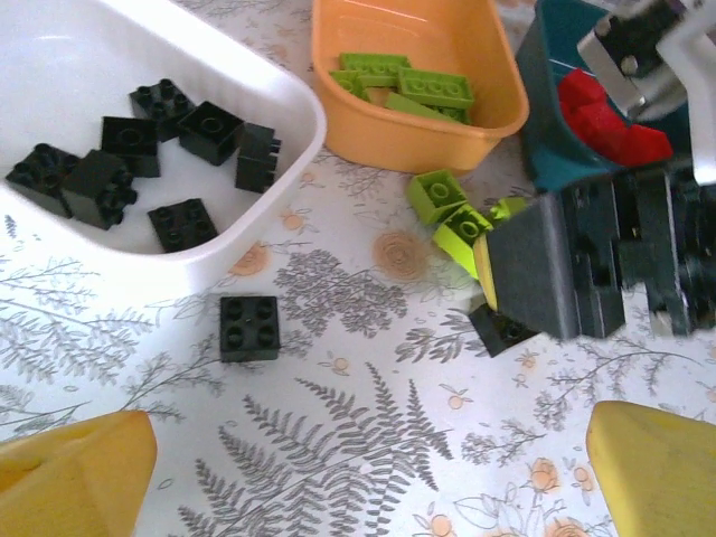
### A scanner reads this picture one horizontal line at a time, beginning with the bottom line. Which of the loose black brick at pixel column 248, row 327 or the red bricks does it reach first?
the loose black brick

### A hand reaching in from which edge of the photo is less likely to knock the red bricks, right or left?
left

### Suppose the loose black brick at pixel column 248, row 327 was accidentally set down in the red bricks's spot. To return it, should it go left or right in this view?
left

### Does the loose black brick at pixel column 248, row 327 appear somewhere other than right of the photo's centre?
yes

